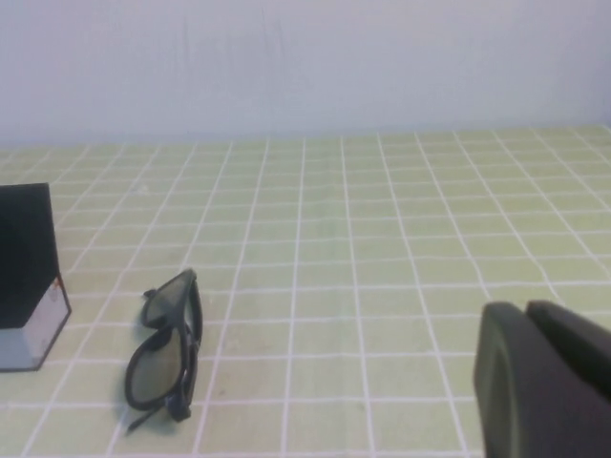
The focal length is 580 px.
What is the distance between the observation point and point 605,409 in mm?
76

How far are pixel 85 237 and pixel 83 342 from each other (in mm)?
171

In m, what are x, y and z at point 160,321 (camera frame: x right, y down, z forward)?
(-0.100, 0.056, 0.406)

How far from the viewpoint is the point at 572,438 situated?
0.225ft

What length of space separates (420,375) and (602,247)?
8.91 inches

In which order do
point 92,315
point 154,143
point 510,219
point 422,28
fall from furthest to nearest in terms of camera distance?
point 154,143 > point 422,28 > point 510,219 > point 92,315

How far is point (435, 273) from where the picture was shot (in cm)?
46.8

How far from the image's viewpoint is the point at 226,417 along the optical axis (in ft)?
1.138

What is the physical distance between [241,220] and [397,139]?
277mm

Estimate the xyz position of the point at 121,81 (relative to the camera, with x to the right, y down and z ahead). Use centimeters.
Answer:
(-22.9, -20.1, 73.4)

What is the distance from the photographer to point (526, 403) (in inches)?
3.08

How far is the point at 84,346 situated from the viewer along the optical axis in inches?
16.33

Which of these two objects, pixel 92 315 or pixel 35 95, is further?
pixel 35 95

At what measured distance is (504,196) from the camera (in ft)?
1.919

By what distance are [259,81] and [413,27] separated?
0.196 meters

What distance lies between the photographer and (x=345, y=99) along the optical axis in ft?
2.401

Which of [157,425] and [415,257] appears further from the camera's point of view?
[415,257]

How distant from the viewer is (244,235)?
54.6 centimetres

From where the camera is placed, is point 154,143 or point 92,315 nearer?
point 92,315

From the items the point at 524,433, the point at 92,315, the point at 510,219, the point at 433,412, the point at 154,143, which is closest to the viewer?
the point at 524,433

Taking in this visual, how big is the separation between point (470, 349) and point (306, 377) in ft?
0.362

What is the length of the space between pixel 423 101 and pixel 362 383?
18.25 inches

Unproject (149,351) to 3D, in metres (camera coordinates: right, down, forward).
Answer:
(-0.103, 0.074, 0.388)
